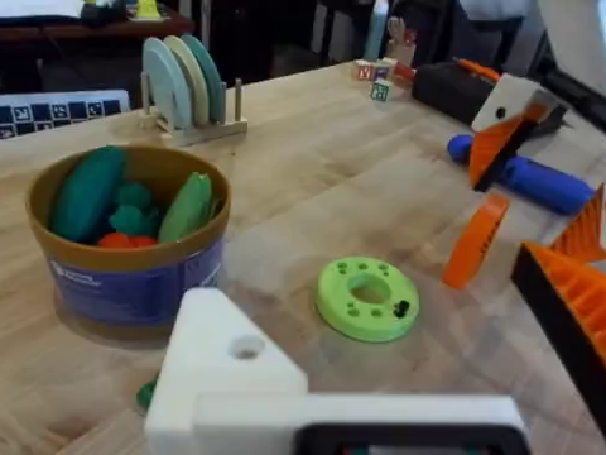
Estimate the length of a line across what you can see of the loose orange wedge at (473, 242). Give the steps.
Physical span ≈ 9.7 cm
Edges: (451, 287), (498, 193)
Apparent span = √((498 - 451)² + (287 - 193)²) = 105 px
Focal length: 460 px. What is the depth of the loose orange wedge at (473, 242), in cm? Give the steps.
Depth = focal length × physical span / apparent span = 460 × 9.7 / 105 = 42.5 cm
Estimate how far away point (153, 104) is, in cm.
61.5
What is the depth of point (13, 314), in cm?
34.4
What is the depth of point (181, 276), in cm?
30.5
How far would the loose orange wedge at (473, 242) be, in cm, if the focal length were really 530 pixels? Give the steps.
Depth = focal length × physical span / apparent span = 530 × 9.7 / 105 = 49.0 cm
